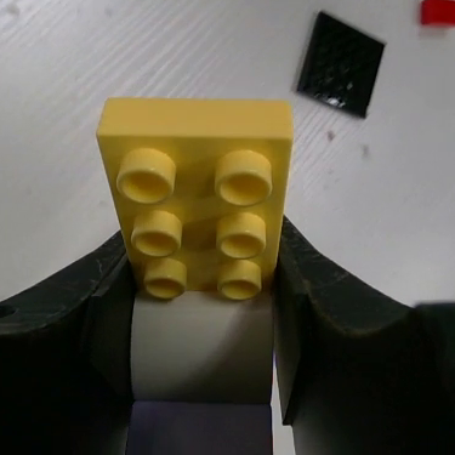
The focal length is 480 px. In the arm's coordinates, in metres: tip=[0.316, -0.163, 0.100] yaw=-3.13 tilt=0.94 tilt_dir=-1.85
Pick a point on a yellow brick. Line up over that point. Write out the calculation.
Yellow brick: at (194, 166)
Going straight down, the gripper lands at: (150, 203)
Gap right in the picture ≈ -0.024 m, ignoring height (the point only appears right of the landing spot because of the viewpoint)
Gap up in the picture ≈ 0.017 m
Picture right, in the arm's axes = (cos(yaw), sin(yaw)) = (cos(-3.13), sin(-3.13)) = (-1.000, -0.012)
Picture up, in the arm's axes = (-sin(yaw), cos(yaw)) = (0.012, -1.000)
Move = gap right · picture right + gap up · picture up = -0.024 · (-1.000, -0.012) + 0.017 · (0.012, -1.000) = (0.024, -0.017) m
Target = tip + move = (0.316, -0.163) + (0.024, -0.017) = (0.340, -0.180) m
Distance to move = √(0.024² + (-0.017)²) = 0.029 m
Lined up before the move (within 0.02 m)? 0.029 ≥ 0.02, so no
